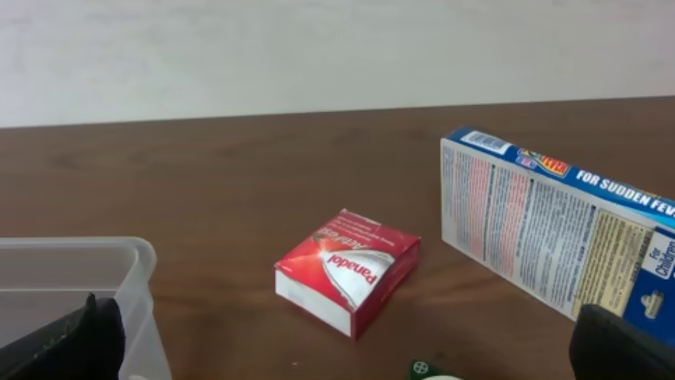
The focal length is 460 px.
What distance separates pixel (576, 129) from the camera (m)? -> 0.536 m
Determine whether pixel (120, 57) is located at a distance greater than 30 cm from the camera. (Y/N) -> Y
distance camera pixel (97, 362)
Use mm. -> 90 mm
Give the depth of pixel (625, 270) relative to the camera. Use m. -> 0.249 m
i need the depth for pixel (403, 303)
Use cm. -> 32.1 cm
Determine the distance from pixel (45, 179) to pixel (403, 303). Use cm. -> 41.4 cm
